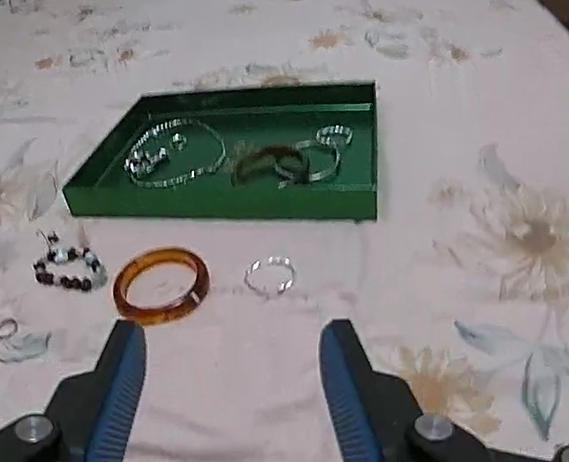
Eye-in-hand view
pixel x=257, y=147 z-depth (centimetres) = 54
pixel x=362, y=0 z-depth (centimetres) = 98
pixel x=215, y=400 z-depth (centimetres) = 31
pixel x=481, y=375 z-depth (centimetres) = 29
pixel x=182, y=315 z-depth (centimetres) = 37
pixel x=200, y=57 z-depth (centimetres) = 80
